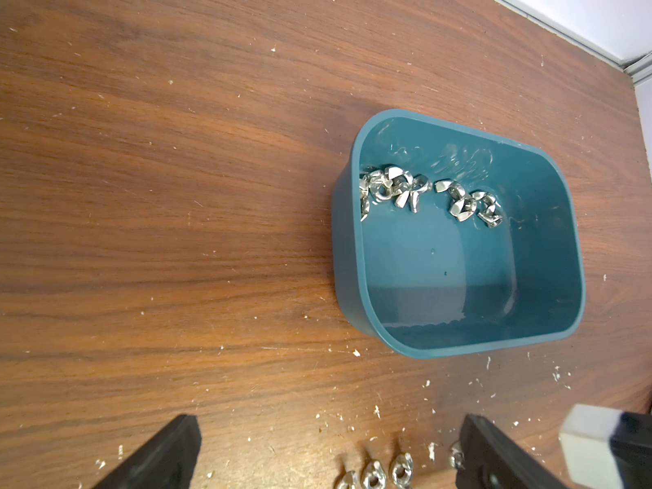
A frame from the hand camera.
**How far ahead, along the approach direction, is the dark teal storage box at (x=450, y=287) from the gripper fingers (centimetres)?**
17.8cm

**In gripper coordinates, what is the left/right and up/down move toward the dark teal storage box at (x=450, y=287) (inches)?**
right 4.9in / down 2.3in

